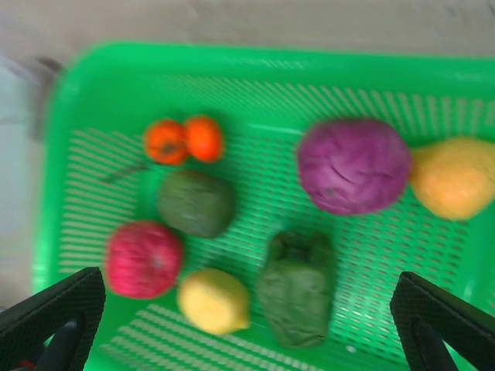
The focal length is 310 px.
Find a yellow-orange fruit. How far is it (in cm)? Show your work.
Pixel: (452, 176)
Edges: (452, 138), (452, 219)
Apparent span = 219 − 138 = 81 px
Physical span ≈ 5.3 cm
Distance from the camera = focal length × physical span / apparent span = 310 × 5.3 / 81 = 20.3 cm
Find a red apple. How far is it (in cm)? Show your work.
Pixel: (143, 259)
Edges: (105, 259), (182, 259)
Apparent span = 182 − 105 = 77 px
Physical span ≈ 6.7 cm
Distance from the camera = focal length × physical span / apparent span = 310 × 6.7 / 77 = 27.0 cm
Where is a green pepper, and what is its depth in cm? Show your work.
Pixel: (295, 288)
Edges: (257, 281), (333, 294)
Apparent span = √((333 − 257)² + (294 − 281)²) = 77 px
Physical span ≈ 5.5 cm
Distance from the camera = focal length × physical span / apparent span = 310 × 5.5 / 77 = 22.1 cm
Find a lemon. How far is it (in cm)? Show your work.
Pixel: (213, 300)
Edges: (177, 301), (250, 301)
Apparent span = 250 − 177 = 73 px
Physical span ≈ 6.5 cm
Distance from the camera = focal length × physical span / apparent span = 310 × 6.5 / 73 = 27.6 cm
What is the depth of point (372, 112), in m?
0.201
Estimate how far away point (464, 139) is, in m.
0.194
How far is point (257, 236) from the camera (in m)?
0.287
